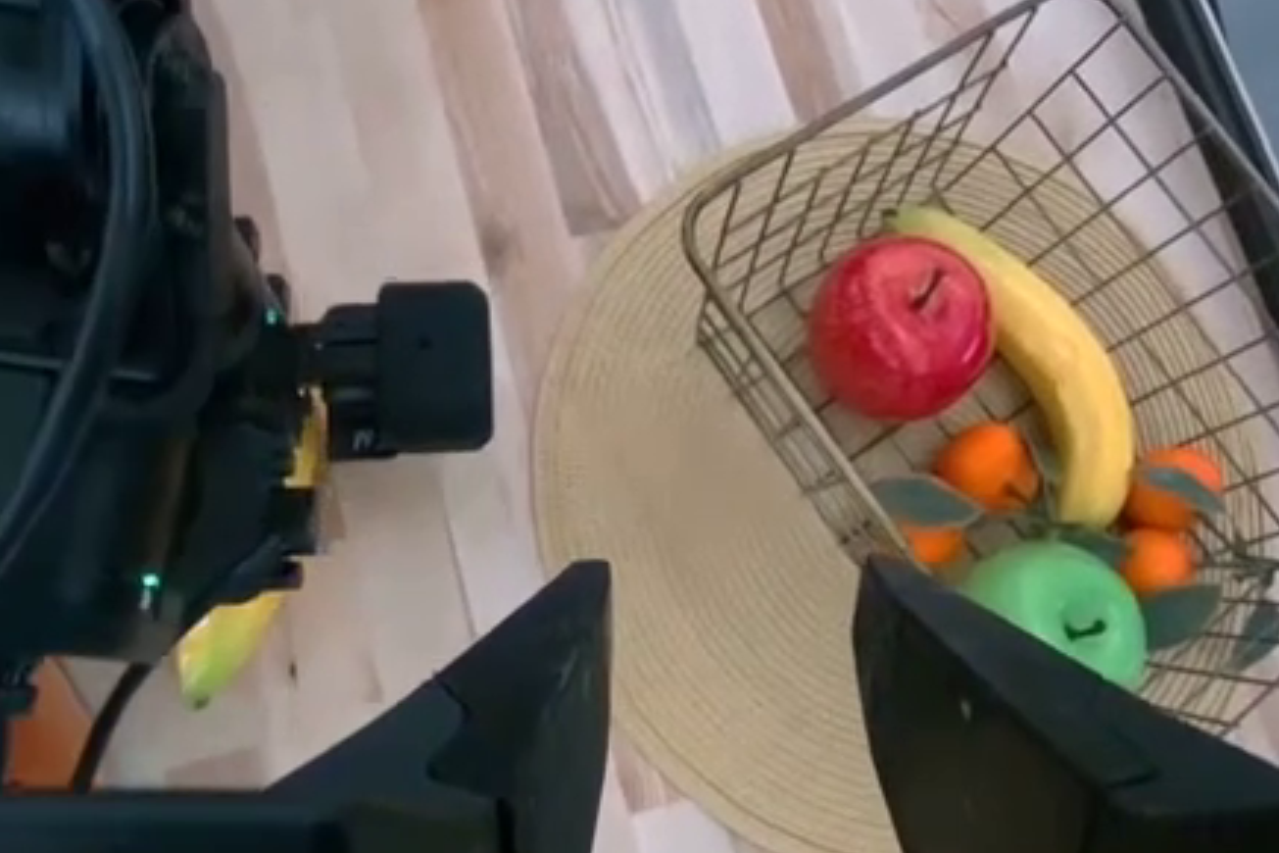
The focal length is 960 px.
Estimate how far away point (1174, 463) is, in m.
0.439
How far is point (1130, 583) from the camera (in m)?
0.426
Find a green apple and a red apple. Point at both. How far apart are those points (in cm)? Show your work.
Green apple: pixel (1051, 610), depth ≈ 38.6 cm
Red apple: pixel (901, 325), depth ≈ 40.0 cm
Difference across the image ≈ 13.1 cm
Depth difference = 40.0 - 38.6 = 1.4 cm
Straight-line distance = √(difference across the image² + depth difference²) = √(13.1² + 1.4²) = 13.2 cm
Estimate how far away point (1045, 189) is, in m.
0.507
